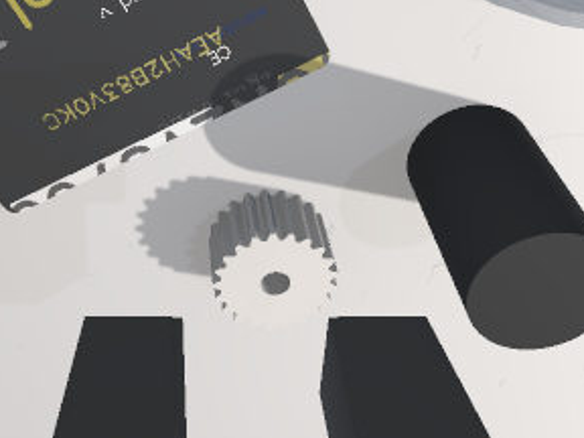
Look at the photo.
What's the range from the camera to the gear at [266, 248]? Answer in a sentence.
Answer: The distance between the camera and the gear at [266, 248] comes out to 212 mm.
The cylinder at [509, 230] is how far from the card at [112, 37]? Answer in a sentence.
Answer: The distance from the card at [112, 37] to the cylinder at [509, 230] is 90 mm.
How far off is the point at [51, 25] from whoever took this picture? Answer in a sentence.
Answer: From the lens, the point at [51, 25] is about 191 mm away.
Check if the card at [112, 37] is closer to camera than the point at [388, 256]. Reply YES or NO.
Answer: YES
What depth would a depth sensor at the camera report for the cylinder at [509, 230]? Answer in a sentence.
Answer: Seen from the camera, the cylinder at [509, 230] lies at a depth of 182 mm.
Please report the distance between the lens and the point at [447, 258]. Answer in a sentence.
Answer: In this image, the depth of the point at [447, 258] is roughly 198 mm.
